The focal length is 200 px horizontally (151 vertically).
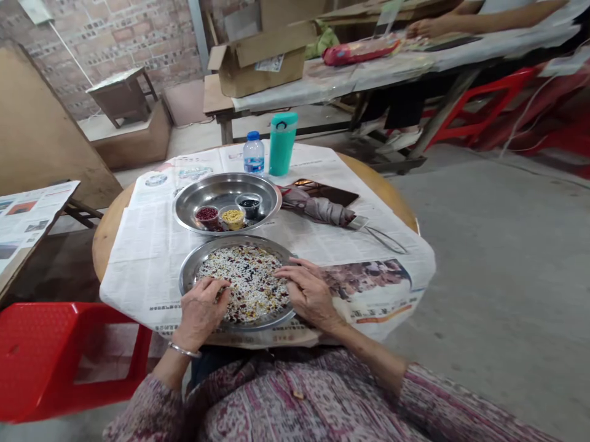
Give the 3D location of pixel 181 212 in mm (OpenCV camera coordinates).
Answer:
(-288, -34, 476)

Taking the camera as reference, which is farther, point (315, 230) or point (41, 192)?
point (41, 192)

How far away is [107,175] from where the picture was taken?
100.9 centimetres

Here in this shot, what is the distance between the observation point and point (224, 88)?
93.2 cm

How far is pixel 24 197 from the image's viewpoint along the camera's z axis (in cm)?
57.3

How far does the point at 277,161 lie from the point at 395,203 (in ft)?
1.051

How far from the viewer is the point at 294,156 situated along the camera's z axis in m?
0.754

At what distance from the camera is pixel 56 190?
62.1 cm

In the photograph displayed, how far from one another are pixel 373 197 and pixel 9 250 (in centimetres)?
125.4

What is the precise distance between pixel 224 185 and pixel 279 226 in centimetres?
20.9

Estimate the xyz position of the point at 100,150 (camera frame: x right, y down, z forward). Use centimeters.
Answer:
(-198.7, -107.8, 154.0)

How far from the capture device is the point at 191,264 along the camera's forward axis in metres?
0.390

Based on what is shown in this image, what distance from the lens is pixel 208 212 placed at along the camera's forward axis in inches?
17.88

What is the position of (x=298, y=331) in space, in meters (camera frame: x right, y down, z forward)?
(0.007, 0.261, 0.382)

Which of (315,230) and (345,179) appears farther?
(345,179)

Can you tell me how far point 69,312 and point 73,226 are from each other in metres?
1.344

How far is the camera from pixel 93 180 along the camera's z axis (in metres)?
0.996

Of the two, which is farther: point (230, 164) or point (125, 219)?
point (230, 164)

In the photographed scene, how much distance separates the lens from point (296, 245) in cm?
50.4

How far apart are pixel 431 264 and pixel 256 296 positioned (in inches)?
13.96

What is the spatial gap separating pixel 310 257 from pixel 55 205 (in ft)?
3.605
